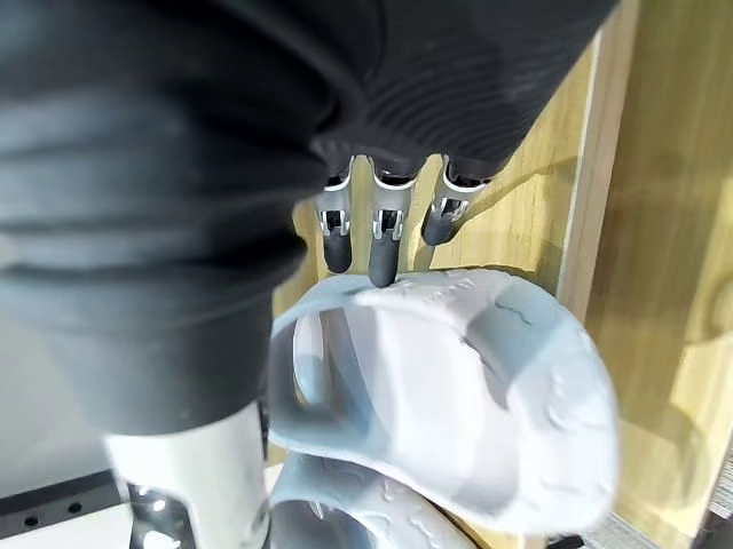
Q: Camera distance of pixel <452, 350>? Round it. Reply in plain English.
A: Its depth is about 14cm.
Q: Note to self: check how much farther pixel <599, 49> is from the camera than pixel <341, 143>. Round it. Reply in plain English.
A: Around 3cm, I think.
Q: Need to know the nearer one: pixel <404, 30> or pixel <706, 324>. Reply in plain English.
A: That would be pixel <404, 30>.
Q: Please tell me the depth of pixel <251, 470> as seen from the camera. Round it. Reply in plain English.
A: Roughly 6cm from the viewpoint.
